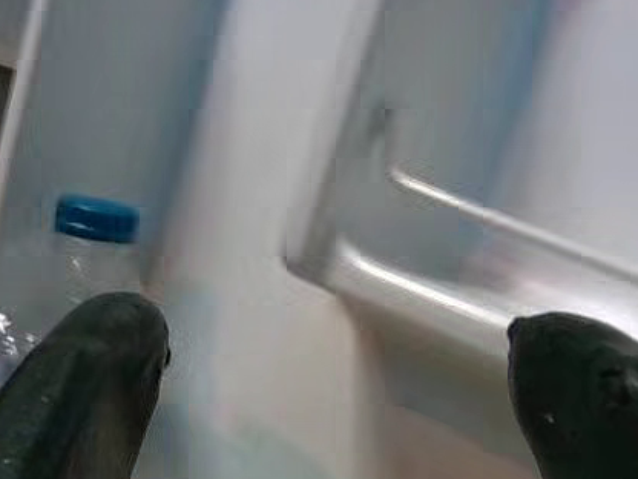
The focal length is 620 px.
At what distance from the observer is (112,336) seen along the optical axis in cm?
7.7

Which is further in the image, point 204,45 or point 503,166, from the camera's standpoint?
point 204,45

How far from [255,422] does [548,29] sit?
0.177 metres

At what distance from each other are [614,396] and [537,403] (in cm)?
2.0

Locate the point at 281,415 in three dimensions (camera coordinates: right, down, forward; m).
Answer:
(-0.015, 0.070, 0.244)

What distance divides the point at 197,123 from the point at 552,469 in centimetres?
21.8

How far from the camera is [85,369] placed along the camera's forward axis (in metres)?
0.069

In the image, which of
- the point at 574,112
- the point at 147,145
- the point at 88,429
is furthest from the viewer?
the point at 147,145

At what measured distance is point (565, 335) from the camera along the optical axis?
8.6cm

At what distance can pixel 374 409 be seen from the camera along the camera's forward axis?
21.9 cm

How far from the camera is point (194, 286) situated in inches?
10.53

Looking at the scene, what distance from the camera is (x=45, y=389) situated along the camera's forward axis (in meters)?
0.064

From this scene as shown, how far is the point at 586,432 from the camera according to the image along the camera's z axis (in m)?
0.077

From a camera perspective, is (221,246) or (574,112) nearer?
(574,112)

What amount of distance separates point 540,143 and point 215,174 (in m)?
0.135

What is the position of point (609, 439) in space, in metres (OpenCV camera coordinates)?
(0.034, 0.023, 0.073)

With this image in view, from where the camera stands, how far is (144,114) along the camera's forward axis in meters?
0.255

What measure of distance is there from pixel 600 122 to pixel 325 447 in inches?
5.71

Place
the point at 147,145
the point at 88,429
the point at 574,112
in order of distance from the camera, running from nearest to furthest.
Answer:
the point at 88,429, the point at 574,112, the point at 147,145

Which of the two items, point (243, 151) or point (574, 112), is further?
point (243, 151)

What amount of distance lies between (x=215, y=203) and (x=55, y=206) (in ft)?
0.224

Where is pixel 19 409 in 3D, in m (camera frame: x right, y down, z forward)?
(-0.031, 0.017, 0.062)

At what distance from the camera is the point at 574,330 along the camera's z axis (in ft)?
0.282
